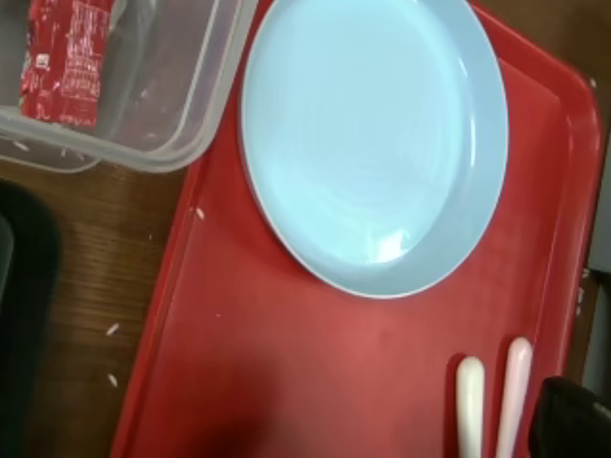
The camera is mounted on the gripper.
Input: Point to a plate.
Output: (x=380, y=121)
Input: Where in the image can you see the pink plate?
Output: pink plate not visible
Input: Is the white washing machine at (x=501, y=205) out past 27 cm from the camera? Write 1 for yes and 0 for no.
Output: white washing machine not found
